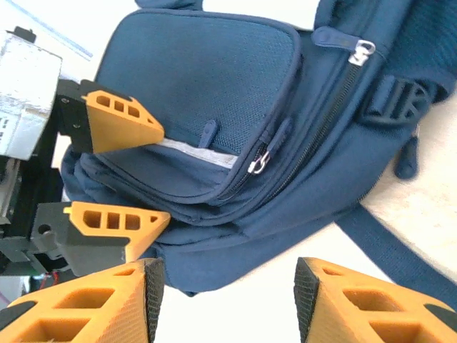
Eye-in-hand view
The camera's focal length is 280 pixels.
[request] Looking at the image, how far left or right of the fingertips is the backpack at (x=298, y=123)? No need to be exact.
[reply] 4 cm right
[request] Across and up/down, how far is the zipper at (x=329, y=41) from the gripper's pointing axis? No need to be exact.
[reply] 6 cm right, then 7 cm up
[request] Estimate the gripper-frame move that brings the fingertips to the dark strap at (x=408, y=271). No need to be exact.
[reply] 12 cm right, then 6 cm down, then 6 cm forward
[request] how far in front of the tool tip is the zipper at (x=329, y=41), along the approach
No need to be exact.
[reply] around 13 cm
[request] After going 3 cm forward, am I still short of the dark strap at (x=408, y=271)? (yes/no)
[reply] yes
